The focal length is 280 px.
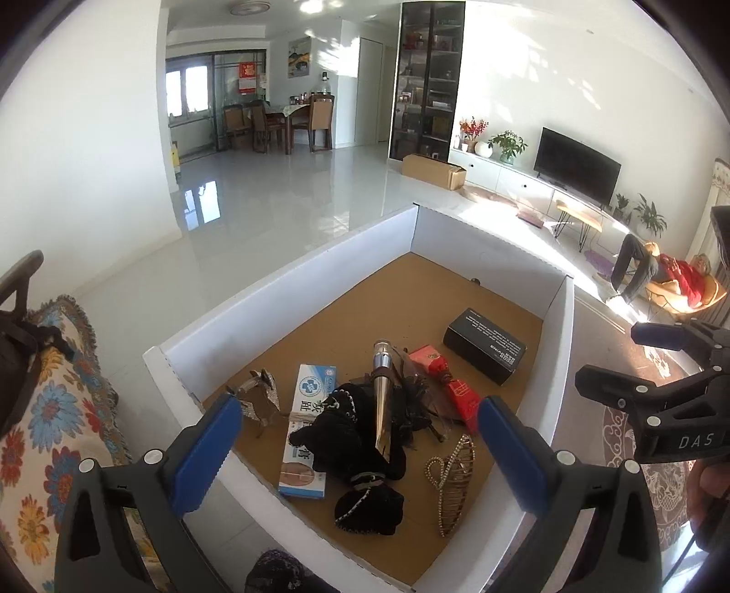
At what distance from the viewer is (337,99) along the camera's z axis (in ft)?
10.333

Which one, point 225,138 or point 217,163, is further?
point 225,138

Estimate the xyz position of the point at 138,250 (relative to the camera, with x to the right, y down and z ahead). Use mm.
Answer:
(-1469, -445, 1434)

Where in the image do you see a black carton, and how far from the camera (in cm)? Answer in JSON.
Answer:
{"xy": [486, 351], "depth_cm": 32.5}

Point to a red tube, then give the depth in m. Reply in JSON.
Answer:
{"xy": [450, 388], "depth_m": 0.306}

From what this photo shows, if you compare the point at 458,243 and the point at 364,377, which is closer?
the point at 364,377

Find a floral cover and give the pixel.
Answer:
(55, 411)

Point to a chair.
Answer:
(670, 299)

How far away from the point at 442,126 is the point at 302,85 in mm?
2450

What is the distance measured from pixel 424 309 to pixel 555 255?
6.640 feet

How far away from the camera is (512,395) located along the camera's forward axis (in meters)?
0.311

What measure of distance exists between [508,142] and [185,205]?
3.234 m

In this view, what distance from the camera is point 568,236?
2.047 meters

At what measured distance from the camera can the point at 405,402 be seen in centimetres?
28.2

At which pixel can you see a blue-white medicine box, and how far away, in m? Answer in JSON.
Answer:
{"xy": [296, 469], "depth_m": 0.227}

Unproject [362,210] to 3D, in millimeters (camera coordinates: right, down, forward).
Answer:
(36, -799, 2021)

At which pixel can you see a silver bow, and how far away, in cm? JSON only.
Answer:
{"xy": [263, 397], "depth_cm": 29.0}

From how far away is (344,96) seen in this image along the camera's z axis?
10.443ft

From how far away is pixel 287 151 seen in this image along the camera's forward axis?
3449 mm

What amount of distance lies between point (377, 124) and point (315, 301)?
15.103 ft

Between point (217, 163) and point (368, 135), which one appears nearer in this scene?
point (217, 163)

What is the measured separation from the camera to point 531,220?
85.74 inches

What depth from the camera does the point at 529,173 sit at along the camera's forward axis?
217.3 centimetres
